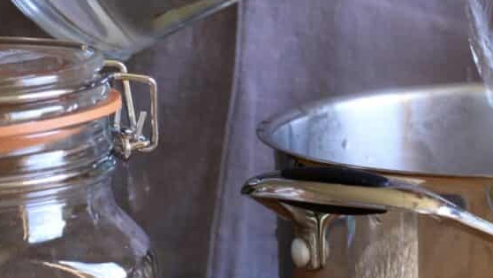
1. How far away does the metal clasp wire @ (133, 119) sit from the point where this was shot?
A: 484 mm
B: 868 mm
B
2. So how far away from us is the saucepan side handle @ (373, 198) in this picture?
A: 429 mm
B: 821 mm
B
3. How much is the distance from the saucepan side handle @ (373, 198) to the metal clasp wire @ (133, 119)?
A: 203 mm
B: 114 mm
B
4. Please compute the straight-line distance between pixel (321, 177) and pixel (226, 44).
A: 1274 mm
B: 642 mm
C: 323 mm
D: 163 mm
C
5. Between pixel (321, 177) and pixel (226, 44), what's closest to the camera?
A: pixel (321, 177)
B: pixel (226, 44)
A
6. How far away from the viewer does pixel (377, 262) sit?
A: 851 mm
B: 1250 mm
A
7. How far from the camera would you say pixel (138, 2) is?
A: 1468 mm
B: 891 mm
B
